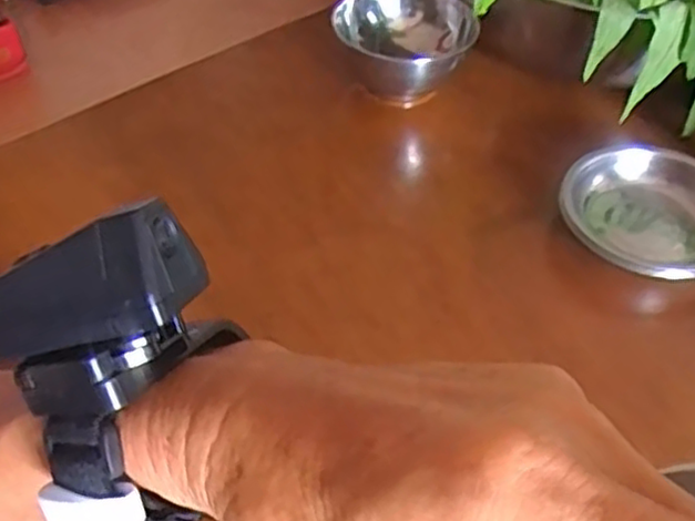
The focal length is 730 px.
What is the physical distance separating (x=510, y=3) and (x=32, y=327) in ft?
1.534

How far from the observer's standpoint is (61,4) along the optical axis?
6.230ft

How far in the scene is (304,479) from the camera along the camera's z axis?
6.50 inches

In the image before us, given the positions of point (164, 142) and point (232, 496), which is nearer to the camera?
point (232, 496)

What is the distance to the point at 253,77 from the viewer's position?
0.592m

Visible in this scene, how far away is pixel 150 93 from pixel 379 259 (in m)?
0.245

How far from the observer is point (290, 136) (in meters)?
0.540

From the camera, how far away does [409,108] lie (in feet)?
1.903

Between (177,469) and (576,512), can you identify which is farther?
(177,469)

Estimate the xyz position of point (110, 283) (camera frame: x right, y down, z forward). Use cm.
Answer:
(-6.0, 0.6, 18.5)

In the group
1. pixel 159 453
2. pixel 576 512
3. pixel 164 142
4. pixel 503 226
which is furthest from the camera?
pixel 164 142

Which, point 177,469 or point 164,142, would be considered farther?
point 164,142

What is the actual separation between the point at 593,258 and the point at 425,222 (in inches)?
4.42

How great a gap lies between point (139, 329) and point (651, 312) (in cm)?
36.3

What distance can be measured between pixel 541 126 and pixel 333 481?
46.6 centimetres

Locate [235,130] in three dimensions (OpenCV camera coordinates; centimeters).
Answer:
(-8.4, -9.8, 55.4)

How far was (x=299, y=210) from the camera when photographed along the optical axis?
48.7 centimetres

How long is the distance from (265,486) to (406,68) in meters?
0.417

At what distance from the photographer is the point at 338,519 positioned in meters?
0.157

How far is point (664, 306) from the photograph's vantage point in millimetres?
458

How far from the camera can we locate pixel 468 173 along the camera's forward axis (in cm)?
53.5

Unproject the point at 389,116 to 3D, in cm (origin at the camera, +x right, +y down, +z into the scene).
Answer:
(3.3, -11.2, 57.5)

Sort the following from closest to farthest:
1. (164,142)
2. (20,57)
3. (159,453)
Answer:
(159,453)
(164,142)
(20,57)
